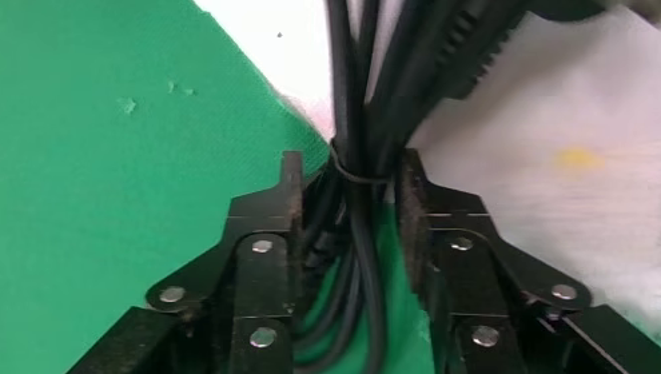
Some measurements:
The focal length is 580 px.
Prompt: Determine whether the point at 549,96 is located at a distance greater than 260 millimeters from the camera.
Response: no

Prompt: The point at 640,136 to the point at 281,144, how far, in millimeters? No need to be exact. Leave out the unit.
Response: 109

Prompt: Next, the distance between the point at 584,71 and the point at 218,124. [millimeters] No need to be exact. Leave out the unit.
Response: 121

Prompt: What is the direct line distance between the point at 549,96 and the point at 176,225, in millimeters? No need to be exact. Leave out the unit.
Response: 152

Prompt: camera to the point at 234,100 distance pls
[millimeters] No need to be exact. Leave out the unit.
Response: 201

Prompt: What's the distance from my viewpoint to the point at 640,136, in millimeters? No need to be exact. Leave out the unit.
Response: 151

